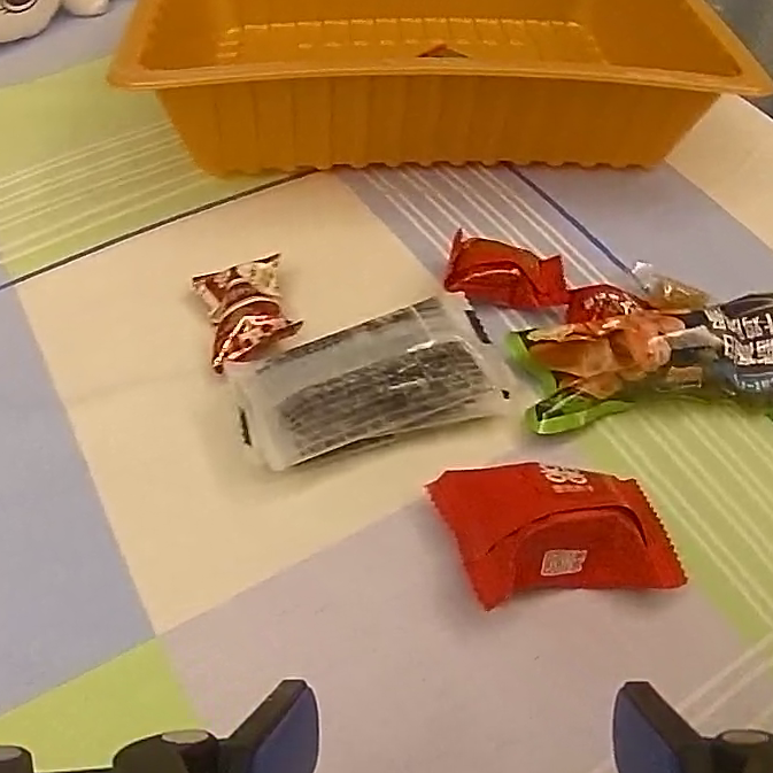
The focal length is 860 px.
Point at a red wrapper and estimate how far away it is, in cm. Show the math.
Pixel: (525, 523)
Edges: (456, 541), (657, 518)
Span in pixels = √((657 − 456)² + (541 − 518)²) = 202 px
Physical span ≈ 6.0 cm
Distance from the camera = focal length × physical span / span in pixels = 860 × 6.0 / 202 = 25.5 cm
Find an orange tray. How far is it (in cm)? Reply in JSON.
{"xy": [290, 40], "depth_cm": 42.8}
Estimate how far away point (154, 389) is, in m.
0.282
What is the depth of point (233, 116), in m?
0.316
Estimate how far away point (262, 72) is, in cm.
28.7
